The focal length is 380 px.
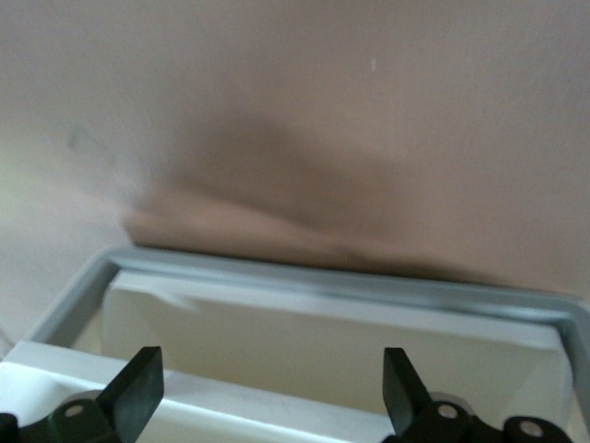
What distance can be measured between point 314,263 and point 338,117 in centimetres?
9.3

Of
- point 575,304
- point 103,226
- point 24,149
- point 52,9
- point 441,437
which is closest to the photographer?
point 441,437

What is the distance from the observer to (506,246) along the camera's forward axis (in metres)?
0.173

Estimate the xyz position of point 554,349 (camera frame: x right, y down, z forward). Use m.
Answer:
(0.122, 0.060, 0.173)

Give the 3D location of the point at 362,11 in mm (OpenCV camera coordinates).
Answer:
(22, -68, 122)

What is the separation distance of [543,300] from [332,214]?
11.2 cm

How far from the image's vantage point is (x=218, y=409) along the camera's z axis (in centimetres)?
14.5

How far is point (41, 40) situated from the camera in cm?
16.0

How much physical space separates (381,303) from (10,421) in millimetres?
156

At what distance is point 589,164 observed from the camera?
137 millimetres

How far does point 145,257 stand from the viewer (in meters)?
0.233

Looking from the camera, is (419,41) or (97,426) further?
(419,41)

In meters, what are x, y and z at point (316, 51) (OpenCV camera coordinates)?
(0.008, -0.060, 0.134)

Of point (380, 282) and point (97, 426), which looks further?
point (380, 282)

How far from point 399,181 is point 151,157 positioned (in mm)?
123

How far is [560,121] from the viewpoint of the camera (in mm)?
129

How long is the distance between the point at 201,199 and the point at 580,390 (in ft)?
0.663

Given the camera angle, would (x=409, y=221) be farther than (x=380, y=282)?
No

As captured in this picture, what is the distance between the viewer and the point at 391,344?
0.195m

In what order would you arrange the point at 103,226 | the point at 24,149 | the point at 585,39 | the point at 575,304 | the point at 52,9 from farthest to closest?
the point at 103,226, the point at 24,149, the point at 575,304, the point at 52,9, the point at 585,39

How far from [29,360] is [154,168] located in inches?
4.26

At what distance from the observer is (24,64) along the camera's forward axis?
171mm

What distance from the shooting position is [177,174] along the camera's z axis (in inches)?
7.67
